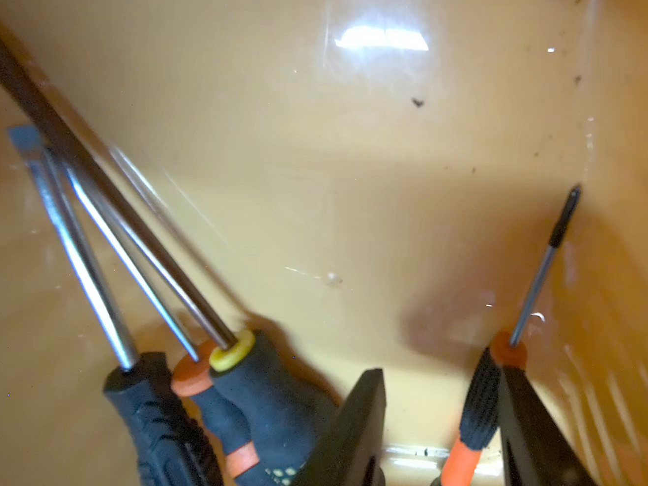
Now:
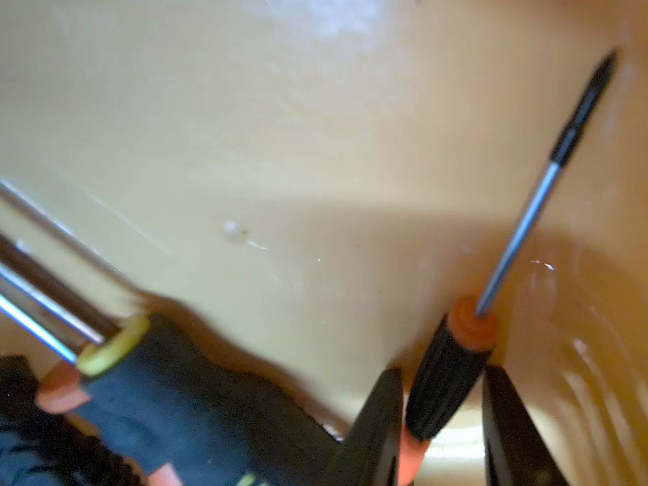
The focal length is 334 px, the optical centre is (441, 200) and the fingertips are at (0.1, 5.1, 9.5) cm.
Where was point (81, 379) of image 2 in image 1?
[211, 373]
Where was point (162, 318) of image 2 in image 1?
[262, 334]
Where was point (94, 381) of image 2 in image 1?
[222, 375]
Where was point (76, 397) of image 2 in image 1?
[201, 385]
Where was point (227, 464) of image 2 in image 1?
[295, 449]
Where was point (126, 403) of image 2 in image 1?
[239, 393]
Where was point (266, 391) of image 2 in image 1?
[322, 398]
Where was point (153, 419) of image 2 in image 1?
[251, 408]
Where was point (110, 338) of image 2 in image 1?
[233, 345]
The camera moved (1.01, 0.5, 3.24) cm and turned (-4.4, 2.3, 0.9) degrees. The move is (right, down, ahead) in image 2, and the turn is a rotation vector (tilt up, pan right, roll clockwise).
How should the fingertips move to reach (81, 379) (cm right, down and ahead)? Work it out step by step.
Same point in image 1: (211, 373)
Lens distortion: small
Without the rotation = (211, 373) rotated by (4.4, -2.3, -0.9) degrees = (202, 350)
Disparity in x = 202 - 81 = 121 px
Pixels from centre = 202 - 441 = -239 px
Depth = (focal length × move right - pixels from centre × move ahead) / disparity = (334 × 1.01 - (-239) × 3.24) / 121 = (337.34 - (-774.36)) / 121 = 1111.7 / 121 = 9.2 cm
Right of the camera ≈ -9.9 cm
Down from the camera ≈ 4.6 cm
Offset = (right, down, depth) - fingertips = (-9.9, 4.6, 9.2) - (0.1, 5.1, 9.5) = (-10.0, -0.5, -0.3) cm
Between the fingers? no
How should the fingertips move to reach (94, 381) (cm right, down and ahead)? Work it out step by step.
Same point in image 1: (222, 375)
Lens distortion: small
Without the rotation = (222, 375) rotated by (4.4, -2.3, -0.9) degrees = (214, 351)
Disparity in x = 214 - 94 = 120 px
Pixels from centre = 214 - 441 = -227 px
Depth = (focal length × move right - pixels from centre × move ahead) / disparity = (334 × 1.01 - (-227) × 3.24) / 120 = (337.34 - (-735.48)) / 120 = 1072.82 / 120 = 8.9 cm
Right of the camera ≈ -9.3 cm
Down from the camera ≈ 4.5 cm
Offset = (right, down, depth) - fingertips = (-9.3, 4.5, 8.9) - (0.1, 5.1, 9.5) = (-9.4, -0.6, -0.6) cm
Between the fingers? no
